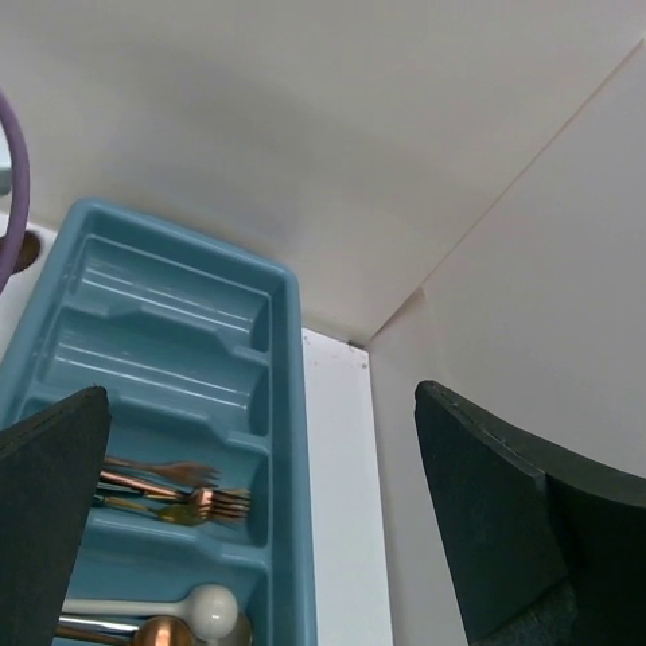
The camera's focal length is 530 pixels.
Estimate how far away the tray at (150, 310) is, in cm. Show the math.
Actual span ≈ 41.0 cm
Edges: (127, 597), (222, 242)
Span in the image = √((222 − 127)² + (597 − 242)²) = 367 px
Depth = focal length × actual span ÷ span in the image = 530 × 41.0 ÷ 367 = 59.2 cm
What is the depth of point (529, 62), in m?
0.526
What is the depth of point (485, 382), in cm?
57.9
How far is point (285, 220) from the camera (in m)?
0.683
